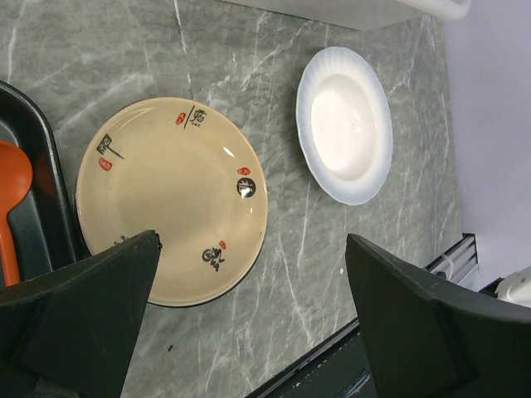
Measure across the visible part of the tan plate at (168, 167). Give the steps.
Physical size: about 15.3 cm
Opposite edges: (97, 133), (252, 263)
Apparent size = sqrt((252 - 97)^2 + (263 - 133)^2) = 202 px
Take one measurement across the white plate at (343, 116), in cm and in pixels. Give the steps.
Physical size: about 17.8 cm
Opposite edges: (333, 47), (355, 204)
Apparent size = sqrt((355 - 333)^2 + (204 - 47)^2) = 159 px
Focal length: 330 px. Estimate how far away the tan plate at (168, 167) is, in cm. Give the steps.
Depth = focal length * physical size / apparent size = 330 * 15.3 / 202 = 25.0 cm
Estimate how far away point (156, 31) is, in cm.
26.7
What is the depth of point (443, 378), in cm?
6.9
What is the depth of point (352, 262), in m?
0.136
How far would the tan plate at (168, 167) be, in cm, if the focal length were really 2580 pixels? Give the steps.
Depth = focal length * physical size / apparent size = 2580 * 15.3 / 202 = 195.4 cm
